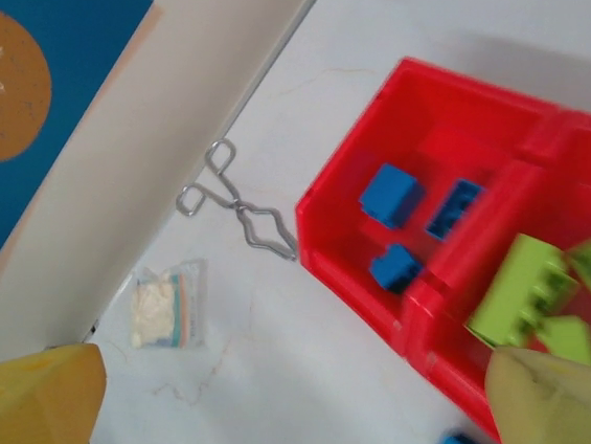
Estimate, in the real 3D scene, the distance from the red tray seen at x=350, y=271 to the spot at x=2, y=325.
483 mm.
Which is the far one, the spot at x=139, y=35 or the red tray seen at x=350, y=271?
The spot at x=139, y=35.
How much distance separates the camera from the spot at x=547, y=405?
75 mm.
How much distance lies between the spot at x=165, y=412 and the spot at x=547, y=405, point to point?
434 mm.
The spot at x=165, y=412 or the spot at x=280, y=37, which one's closer?
The spot at x=165, y=412.
Distance of the spot at x=233, y=170 from the lens?
491 mm.
